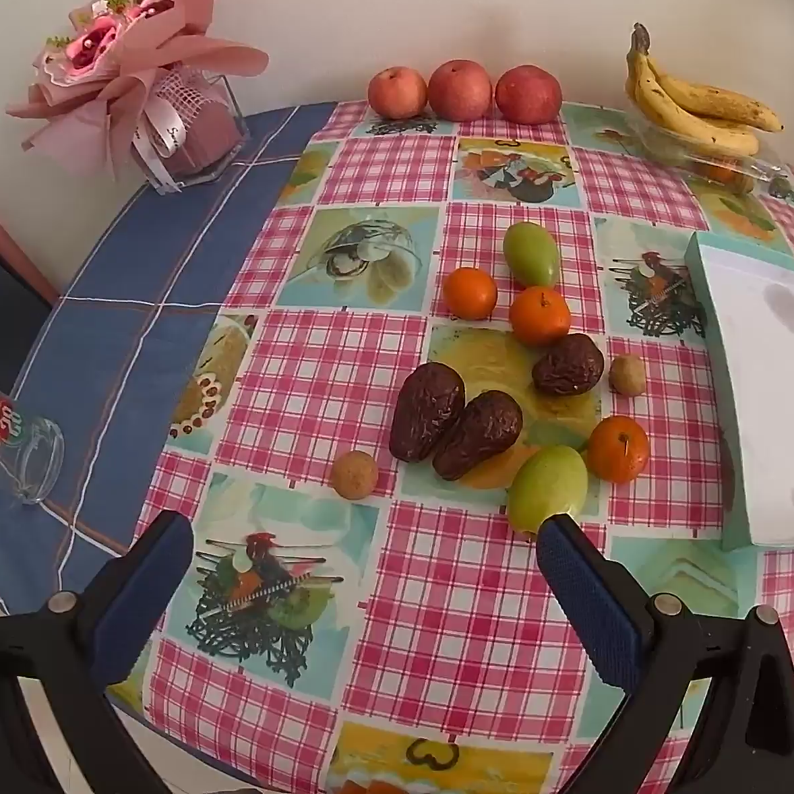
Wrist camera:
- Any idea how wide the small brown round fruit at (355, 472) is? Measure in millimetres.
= 25
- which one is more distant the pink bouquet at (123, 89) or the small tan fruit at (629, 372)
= pink bouquet
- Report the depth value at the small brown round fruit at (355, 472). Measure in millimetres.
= 217
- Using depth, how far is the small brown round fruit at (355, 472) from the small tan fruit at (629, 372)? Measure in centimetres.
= 16.8
